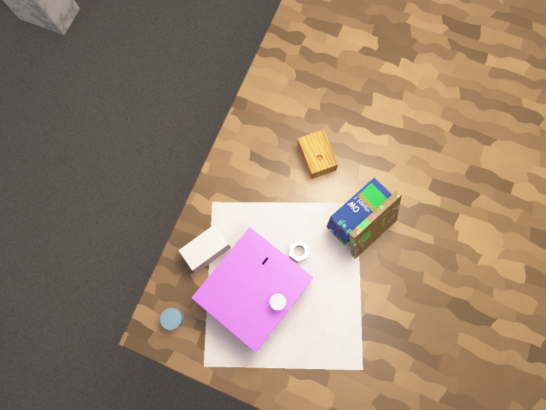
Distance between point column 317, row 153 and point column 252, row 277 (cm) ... 25
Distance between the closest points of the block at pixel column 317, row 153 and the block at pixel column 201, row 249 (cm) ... 19
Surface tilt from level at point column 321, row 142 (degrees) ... 0
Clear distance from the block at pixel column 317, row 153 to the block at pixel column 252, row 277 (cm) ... 15
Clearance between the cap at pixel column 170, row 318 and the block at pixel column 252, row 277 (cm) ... 3
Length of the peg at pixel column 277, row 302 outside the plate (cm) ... 2
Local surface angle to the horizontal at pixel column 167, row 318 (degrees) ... 0
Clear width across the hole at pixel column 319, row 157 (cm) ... 1
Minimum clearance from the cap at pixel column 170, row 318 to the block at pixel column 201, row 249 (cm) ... 7
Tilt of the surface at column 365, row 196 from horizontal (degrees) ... 0
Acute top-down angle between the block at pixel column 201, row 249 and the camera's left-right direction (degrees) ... 36
